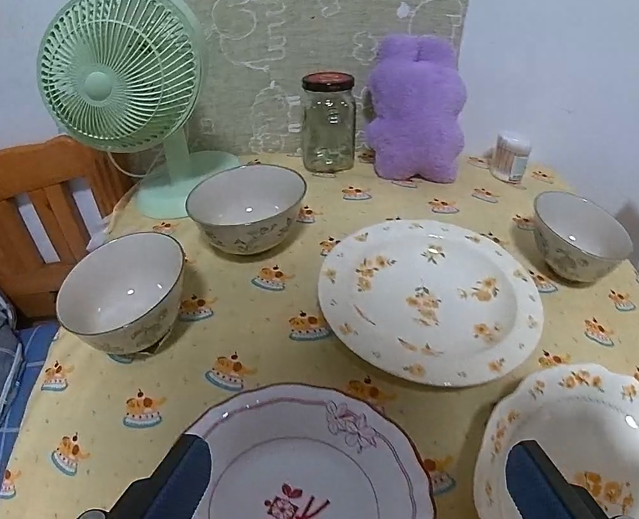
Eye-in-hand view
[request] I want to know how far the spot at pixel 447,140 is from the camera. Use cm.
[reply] Maybe 50.3 cm.
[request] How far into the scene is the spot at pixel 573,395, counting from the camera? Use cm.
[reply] Roughly 24.5 cm.
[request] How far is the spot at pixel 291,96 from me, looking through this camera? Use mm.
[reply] Approximately 581 mm.
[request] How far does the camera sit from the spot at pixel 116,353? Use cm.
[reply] 29.1 cm.
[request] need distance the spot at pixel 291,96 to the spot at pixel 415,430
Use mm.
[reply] Straight line: 510 mm.
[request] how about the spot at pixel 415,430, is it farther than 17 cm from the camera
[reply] Yes
